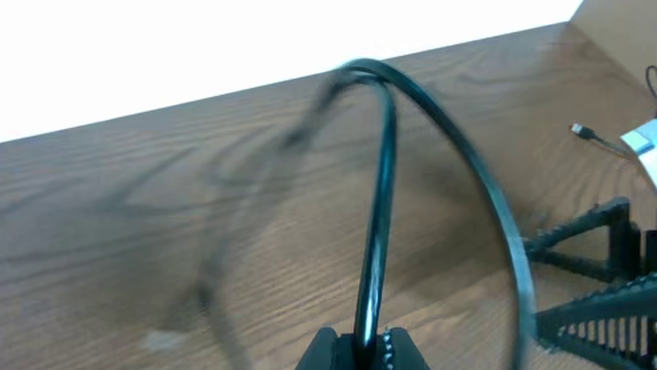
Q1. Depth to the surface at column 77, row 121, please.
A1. 44.4 cm

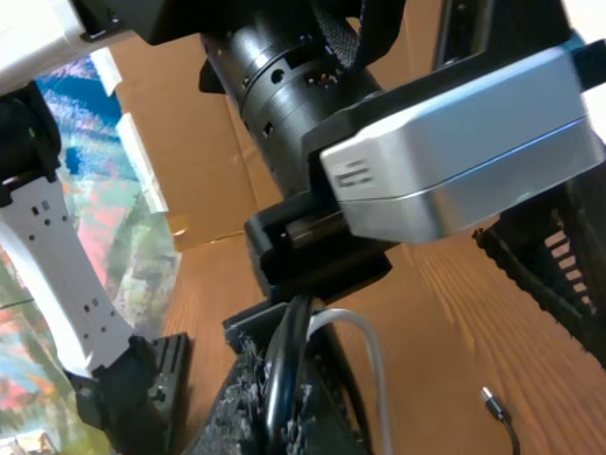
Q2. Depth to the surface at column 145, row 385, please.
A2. 47.0 cm

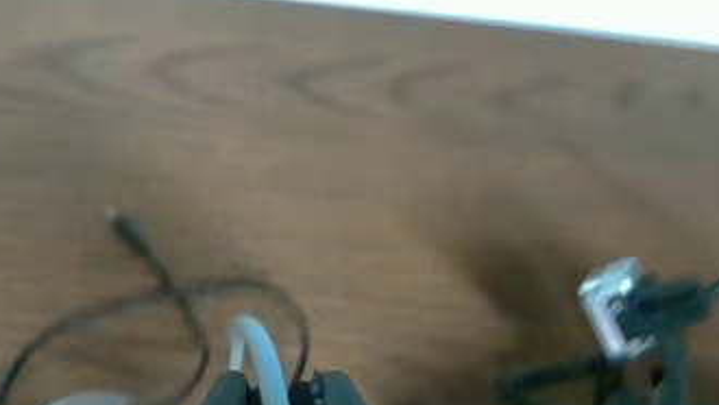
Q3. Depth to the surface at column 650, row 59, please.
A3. 76.8 cm

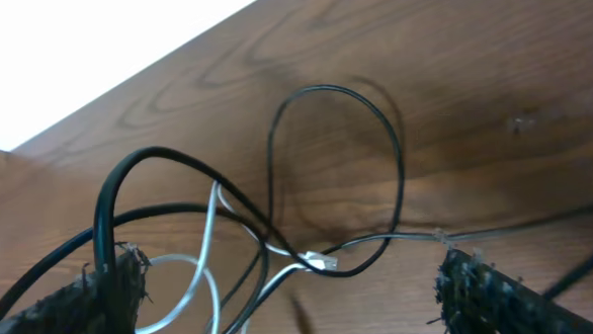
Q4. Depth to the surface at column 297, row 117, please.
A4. 37.5 cm

